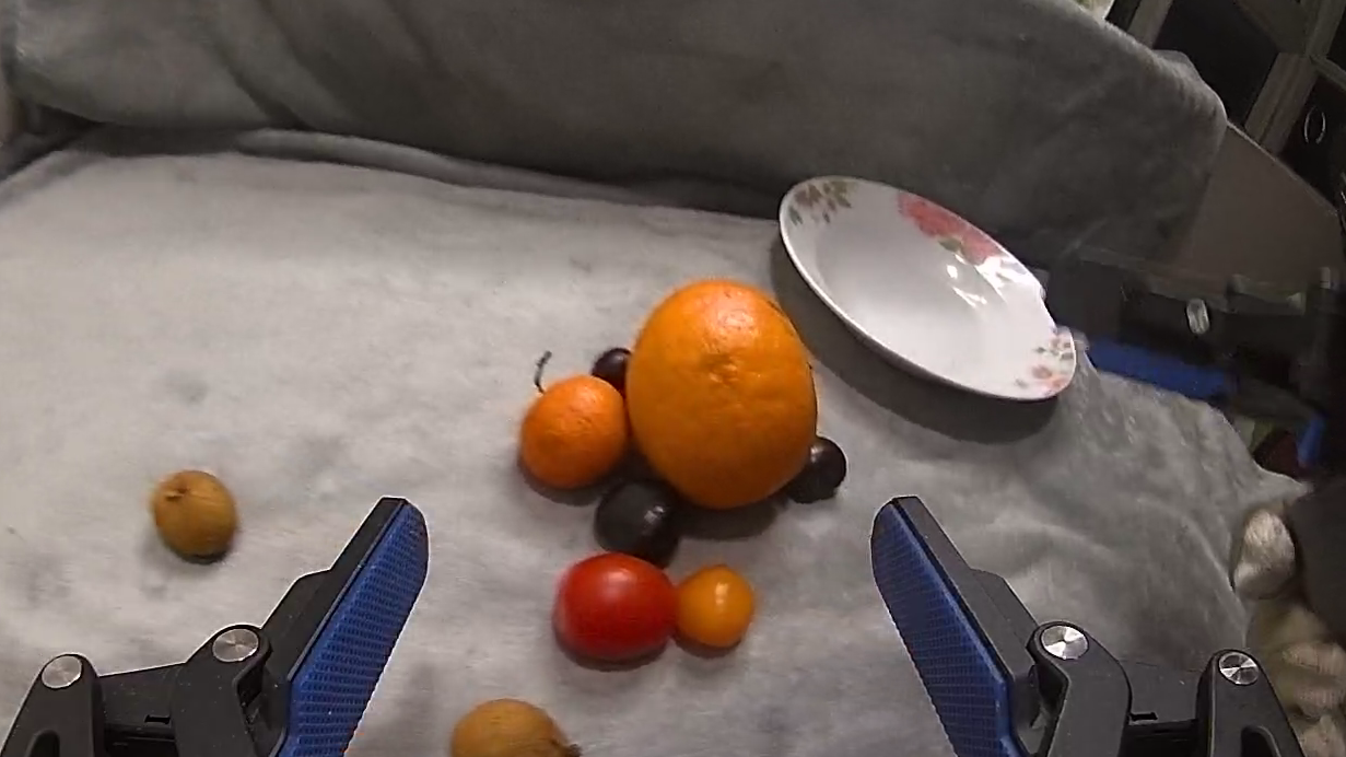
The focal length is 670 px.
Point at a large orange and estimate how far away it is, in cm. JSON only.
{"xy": [724, 391], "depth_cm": 18.6}
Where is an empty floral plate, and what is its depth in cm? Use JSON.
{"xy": [926, 288], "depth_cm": 36.4}
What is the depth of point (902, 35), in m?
0.318
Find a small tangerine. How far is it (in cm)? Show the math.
Location: (574, 433)
Edge pixels: (573, 375), (573, 491)
Apparent size = 491 − 375 = 116 px
Actual size ≈ 3.6 cm
Depth = focal length × actual size ÷ apparent size = 670 × 3.6 ÷ 116 = 20.8 cm
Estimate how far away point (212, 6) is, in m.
0.257
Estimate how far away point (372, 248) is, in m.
0.277
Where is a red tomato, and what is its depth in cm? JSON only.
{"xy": [611, 603], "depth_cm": 16.1}
